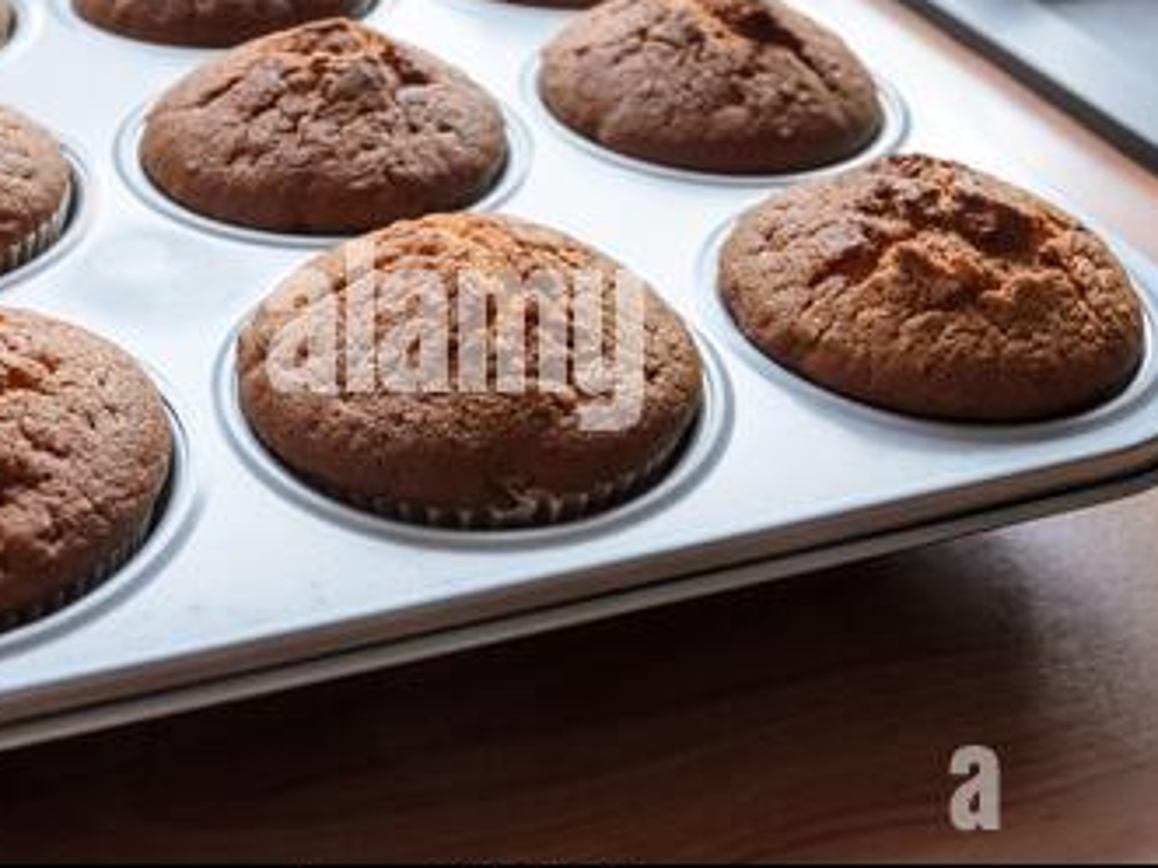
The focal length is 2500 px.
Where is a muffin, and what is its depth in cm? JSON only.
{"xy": [470, 376], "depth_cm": 38.2}
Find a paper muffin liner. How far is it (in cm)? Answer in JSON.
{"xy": [526, 505], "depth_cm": 36.9}
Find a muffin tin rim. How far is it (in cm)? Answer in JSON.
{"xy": [491, 540], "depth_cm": 36.2}
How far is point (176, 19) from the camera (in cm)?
50.2
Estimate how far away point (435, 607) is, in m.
0.347
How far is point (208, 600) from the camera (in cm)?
34.8
